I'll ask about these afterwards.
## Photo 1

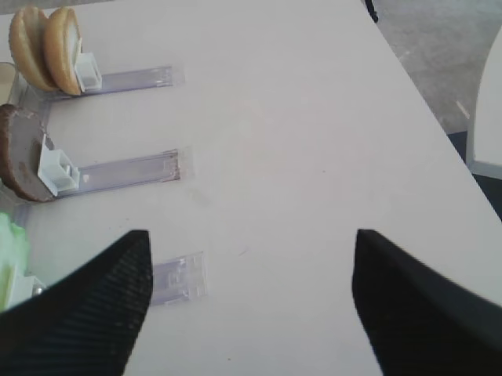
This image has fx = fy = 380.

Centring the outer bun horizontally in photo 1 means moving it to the right.
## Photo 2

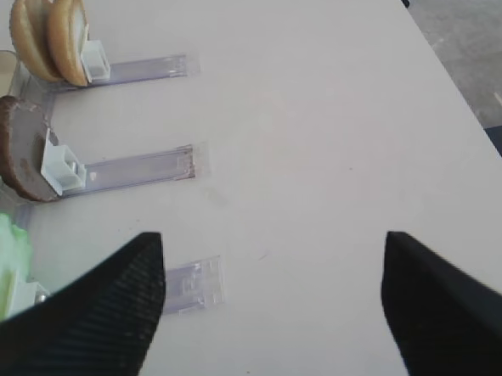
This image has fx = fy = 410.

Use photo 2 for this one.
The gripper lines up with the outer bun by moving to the left.
